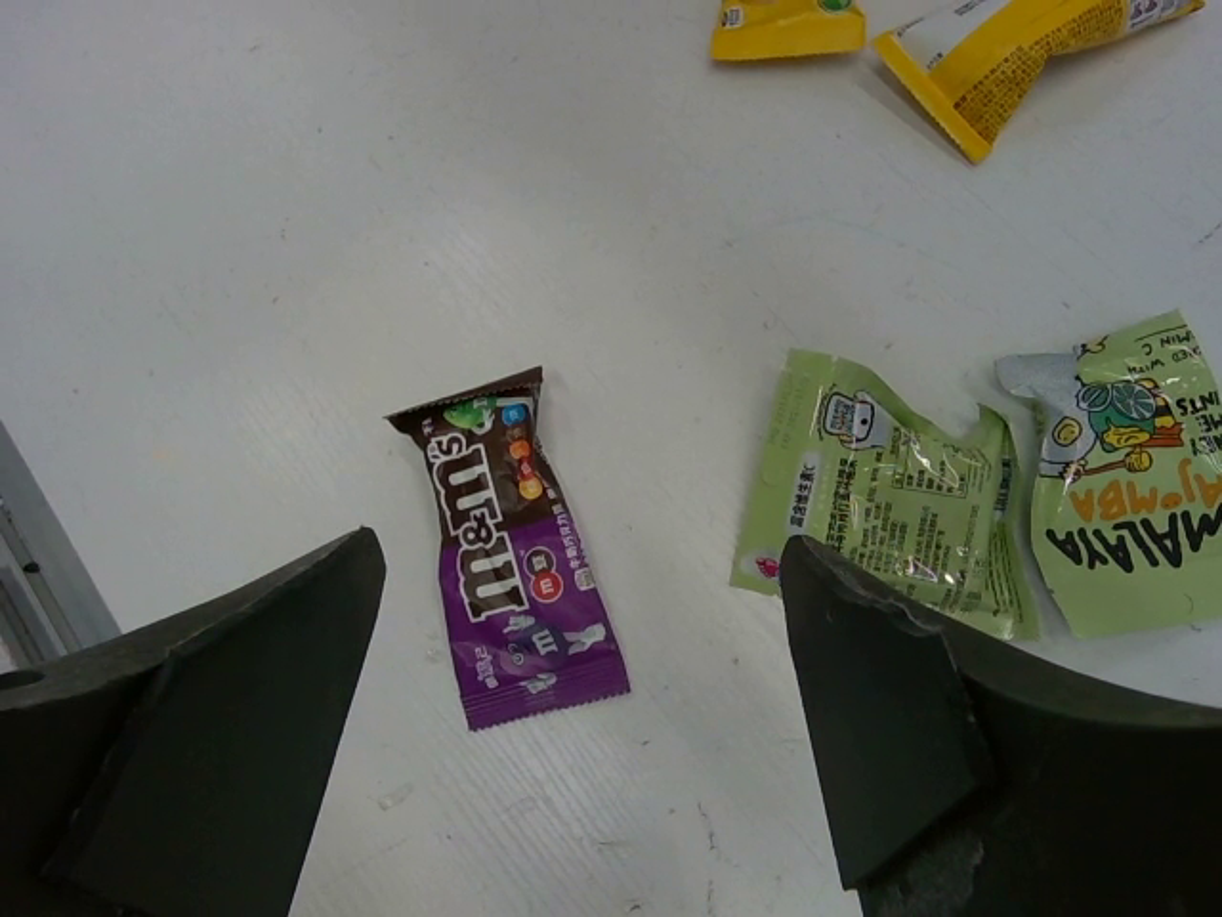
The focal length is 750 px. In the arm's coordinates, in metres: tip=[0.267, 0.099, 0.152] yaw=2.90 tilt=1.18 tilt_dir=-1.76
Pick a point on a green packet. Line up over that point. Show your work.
Green packet: pixel (860, 476)
Spot straight below the gripper: (638, 617)
Gap right in the image: about 0.080 m
Gap up in the image: about 0.047 m
Image right, in the arm's axes = (cos(yaw), sin(yaw)) = (cos(2.90), sin(2.90)) = (-0.971, 0.239)
Image up, in the arm's axes = (-sin(yaw), cos(yaw)) = (-0.239, -0.971)
Move = gap right * image right + gap up * image up = 0.080 * (-0.971, 0.239) + 0.047 * (-0.239, -0.971) = (-0.089, -0.027) m
Goal = tip + move = (0.267, 0.099) + (-0.089, -0.027) = (0.178, 0.072) m
Distance to move = sqrt((-0.089)^2 + (-0.027)^2) = 0.093 m
Lined up to begin with (within 0.02 m)? 0.093 >= 0.02, so no
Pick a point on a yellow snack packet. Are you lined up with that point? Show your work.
Yellow snack packet: pixel (969, 58)
Spot straight below the gripper: (638, 617)
Gap right in the image: about 0.135 m
Gap up in the image: about 0.213 m
Image right, in the arm's axes = (cos(yaw), sin(yaw)) = (cos(2.90), sin(2.90)) = (-0.971, 0.239)
Image up, in the arm's axes = (-sin(yaw), cos(yaw)) = (-0.239, -0.971)
Move = gap right * image right + gap up * image up = 0.135 * (-0.971, 0.239) + 0.213 * (-0.239, -0.971) = (-0.182, -0.175) m
Goal = tip + move = (0.267, 0.099) + (-0.182, -0.175) = (0.085, -0.076) m
Distance to move = sqrt((-0.182)^2 + (-0.175)^2) = 0.252 m
Lined up (within 0.02 m)? 0.252 >= 0.02, so no
